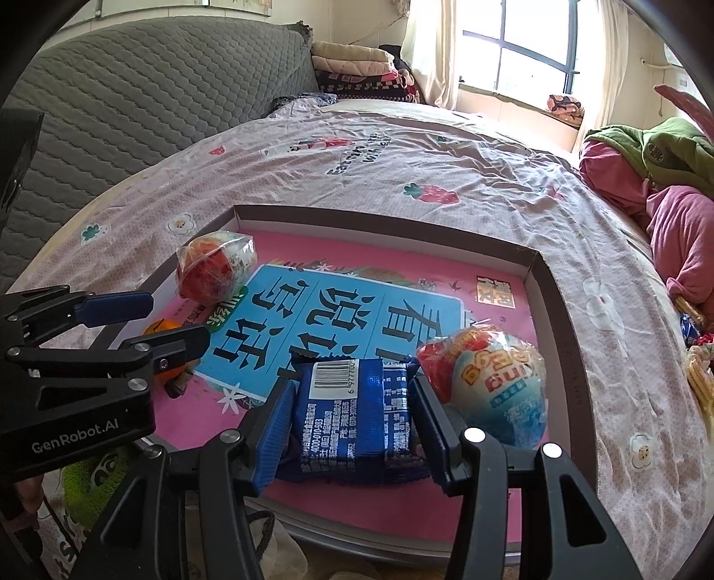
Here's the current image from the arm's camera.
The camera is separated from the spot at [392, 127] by 57 cm.
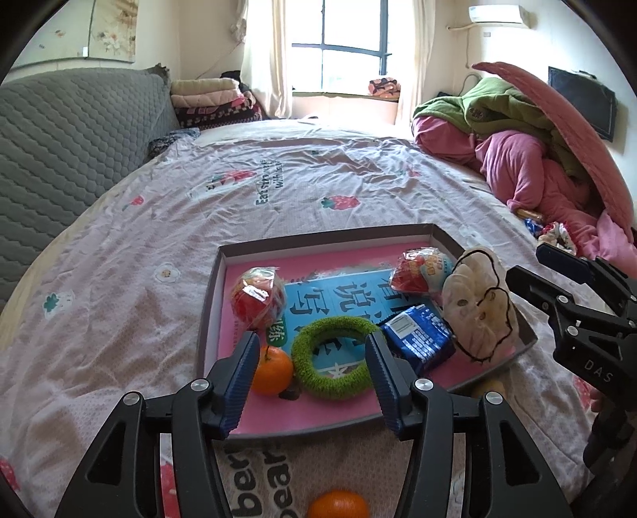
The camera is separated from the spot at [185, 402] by 6 cm.
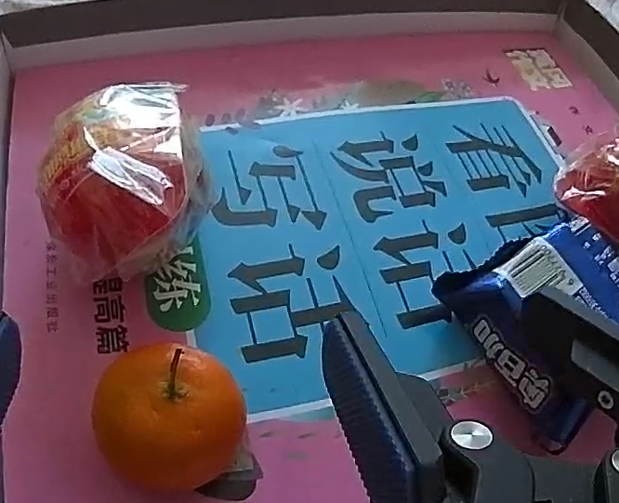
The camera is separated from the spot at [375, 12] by 26 cm.
